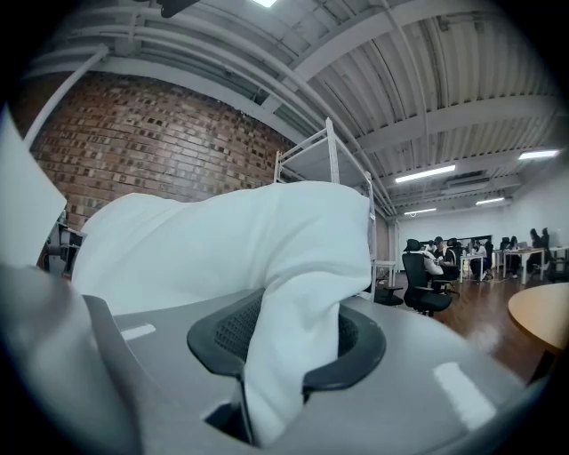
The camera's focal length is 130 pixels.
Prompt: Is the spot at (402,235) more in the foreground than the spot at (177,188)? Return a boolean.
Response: false

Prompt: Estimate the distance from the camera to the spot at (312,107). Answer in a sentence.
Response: The range from the camera to the spot at (312,107) is 130.5 cm.

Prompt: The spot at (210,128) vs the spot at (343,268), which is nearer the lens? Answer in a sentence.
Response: Of the spot at (210,128) and the spot at (343,268), the shallower in depth is the spot at (343,268).

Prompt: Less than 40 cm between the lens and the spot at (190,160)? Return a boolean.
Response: false

